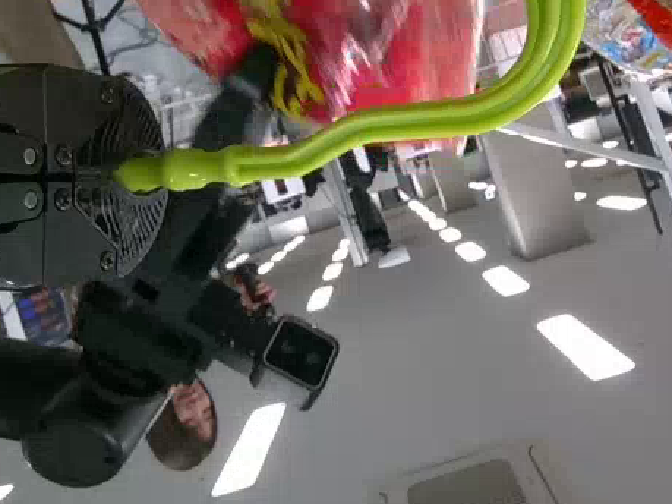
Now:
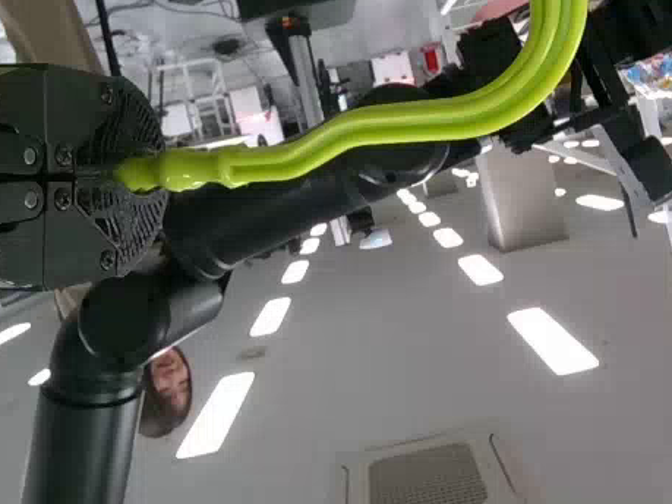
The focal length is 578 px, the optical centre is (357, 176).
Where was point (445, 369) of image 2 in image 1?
[478, 385]
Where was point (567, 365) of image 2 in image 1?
[602, 370]
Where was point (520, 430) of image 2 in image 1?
[559, 441]
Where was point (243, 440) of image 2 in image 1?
[278, 472]
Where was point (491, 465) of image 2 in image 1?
[532, 479]
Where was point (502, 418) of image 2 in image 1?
[540, 430]
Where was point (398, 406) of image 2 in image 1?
[433, 426]
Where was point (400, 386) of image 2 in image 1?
[433, 405]
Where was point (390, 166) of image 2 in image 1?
moved
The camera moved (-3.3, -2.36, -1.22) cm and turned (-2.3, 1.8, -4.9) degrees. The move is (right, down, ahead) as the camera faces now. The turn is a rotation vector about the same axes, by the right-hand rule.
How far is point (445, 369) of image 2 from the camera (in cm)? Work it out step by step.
Same point in image 1: (478, 385)
Lens distortion: small
Corrected for the turn = (478, 385) rotated by (2.3, -1.8, 4.9) degrees = (441, 367)
Shift in x = 441 - 445 = -4 px, too small to triangulate
Depth ≈ 380.5 cm
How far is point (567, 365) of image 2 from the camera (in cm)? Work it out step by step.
Same point in image 1: (602, 370)
Lens distortion: small
Corrected for the turn = (602, 370) rotated by (2.3, -1.8, 4.9) degrees = (562, 361)
Shift in x = 562 - 567 = -5 px, too small to triangulate
Depth ≈ 351.2 cm
